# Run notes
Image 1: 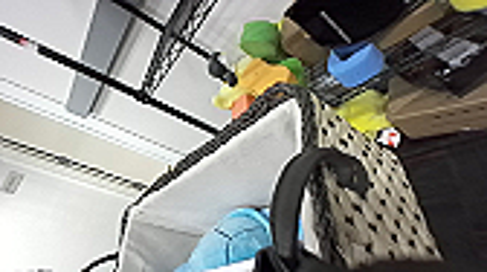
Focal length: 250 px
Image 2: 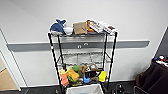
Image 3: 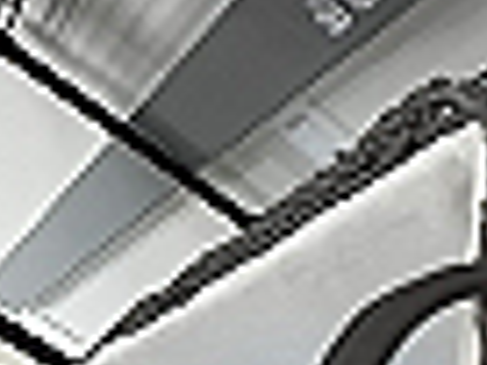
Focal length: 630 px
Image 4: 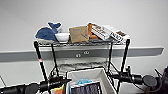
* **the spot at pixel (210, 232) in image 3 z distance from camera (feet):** 3.4
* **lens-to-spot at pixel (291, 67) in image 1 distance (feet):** 2.7
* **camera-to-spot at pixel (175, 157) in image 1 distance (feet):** 6.4
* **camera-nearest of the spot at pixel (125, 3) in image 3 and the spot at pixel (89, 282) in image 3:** spot at pixel (125, 3) in image 3
